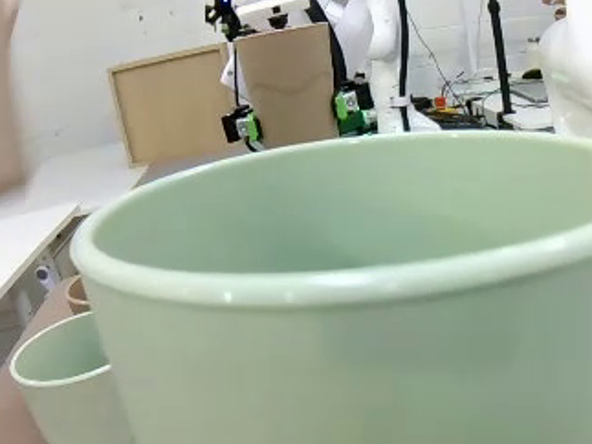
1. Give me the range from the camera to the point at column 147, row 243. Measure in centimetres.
Approx. 10.0 cm
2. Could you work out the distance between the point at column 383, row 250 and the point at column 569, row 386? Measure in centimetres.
Approx. 5.9 cm
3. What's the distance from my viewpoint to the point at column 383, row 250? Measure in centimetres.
Approx. 12.1 cm
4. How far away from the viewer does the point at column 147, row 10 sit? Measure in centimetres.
Approx. 338.6 cm
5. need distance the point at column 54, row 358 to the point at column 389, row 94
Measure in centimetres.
Approx. 176.3 cm
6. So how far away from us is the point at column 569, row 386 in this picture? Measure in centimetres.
Approx. 6.5 cm
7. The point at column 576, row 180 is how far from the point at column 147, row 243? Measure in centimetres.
Approx. 6.7 cm
